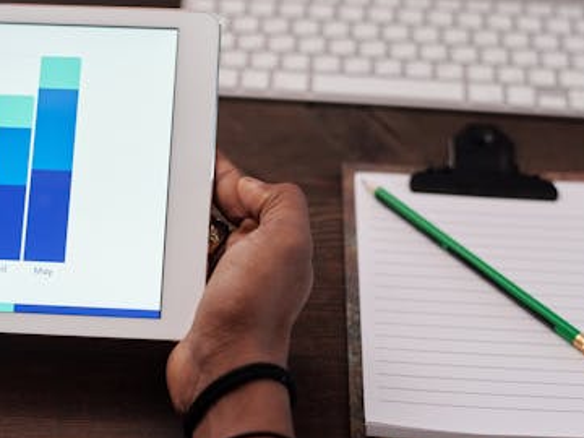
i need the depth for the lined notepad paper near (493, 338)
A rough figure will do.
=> 76 centimetres
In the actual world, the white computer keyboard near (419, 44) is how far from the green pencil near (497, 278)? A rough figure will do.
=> 17 centimetres
